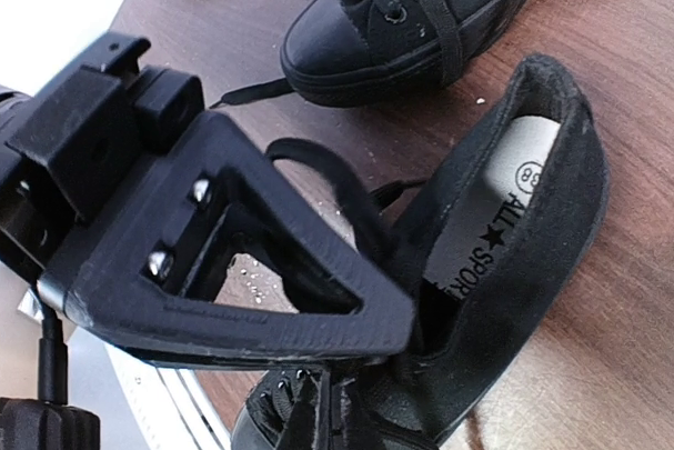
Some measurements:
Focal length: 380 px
If the gripper shifted slightly left, as seen from its camera, would its distance to the shoe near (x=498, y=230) become smaller or larger?
Answer:
larger
As seen from the camera, a string stretched from the gripper to the shoe would run in which direction, right or left?
Answer:
right
Answer false or true: in the wrist camera view, the gripper is to the left of the printed insole.
Answer:
true
